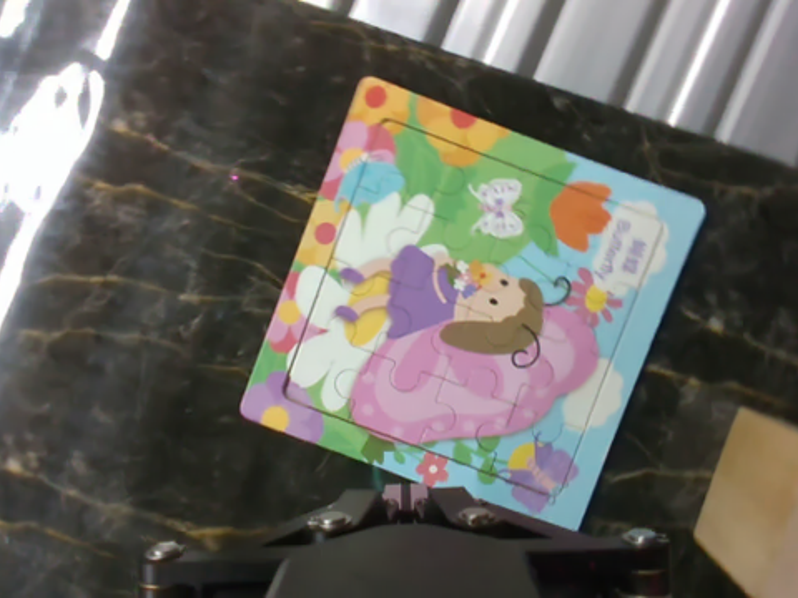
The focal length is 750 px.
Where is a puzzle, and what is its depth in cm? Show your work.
Position in the image: (491, 256)
Endpoints: (300, 244), (637, 372)
Apparent size = √((637 - 300)² + (372 - 244)²) = 360 px
True size ≈ 14.8 cm
Depth = focal length · true size / apparent size = 750 · 14.8 / 360 = 30.8 cm
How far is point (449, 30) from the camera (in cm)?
30.9
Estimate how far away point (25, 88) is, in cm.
30.9
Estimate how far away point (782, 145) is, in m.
0.31
